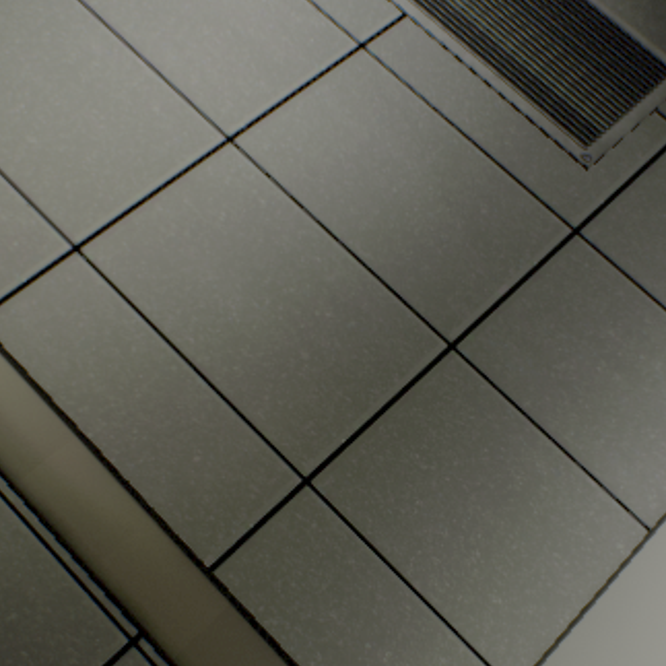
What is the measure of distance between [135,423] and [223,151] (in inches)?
30.2

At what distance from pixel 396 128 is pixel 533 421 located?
0.90 meters

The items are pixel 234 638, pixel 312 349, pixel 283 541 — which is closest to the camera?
pixel 234 638

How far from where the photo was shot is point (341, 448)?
1.52 metres

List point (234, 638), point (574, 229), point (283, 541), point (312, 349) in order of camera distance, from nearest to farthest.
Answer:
point (234, 638) < point (283, 541) < point (312, 349) < point (574, 229)

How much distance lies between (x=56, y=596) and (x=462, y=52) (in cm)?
176

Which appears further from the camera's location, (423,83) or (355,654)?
(423,83)

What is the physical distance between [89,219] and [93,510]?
75cm

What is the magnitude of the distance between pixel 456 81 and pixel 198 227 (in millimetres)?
846

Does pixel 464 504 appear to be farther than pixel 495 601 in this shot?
Yes

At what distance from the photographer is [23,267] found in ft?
5.68

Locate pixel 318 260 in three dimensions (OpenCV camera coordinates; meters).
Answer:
(-0.03, -0.17, 1.73)

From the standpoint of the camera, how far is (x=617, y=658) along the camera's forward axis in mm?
1269

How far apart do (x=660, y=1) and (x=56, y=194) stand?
1.85m

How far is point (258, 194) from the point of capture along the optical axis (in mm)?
1816

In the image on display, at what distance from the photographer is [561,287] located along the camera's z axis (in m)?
1.69

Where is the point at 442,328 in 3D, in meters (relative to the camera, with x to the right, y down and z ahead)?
(0.28, 0.00, 1.64)

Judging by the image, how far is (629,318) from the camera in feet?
5.41

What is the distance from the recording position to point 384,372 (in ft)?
5.24

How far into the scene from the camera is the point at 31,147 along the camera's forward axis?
188 centimetres

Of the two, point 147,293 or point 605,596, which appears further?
point 147,293

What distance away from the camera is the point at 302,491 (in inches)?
58.1

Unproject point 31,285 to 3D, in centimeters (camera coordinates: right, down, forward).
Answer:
(-71, -9, 171)
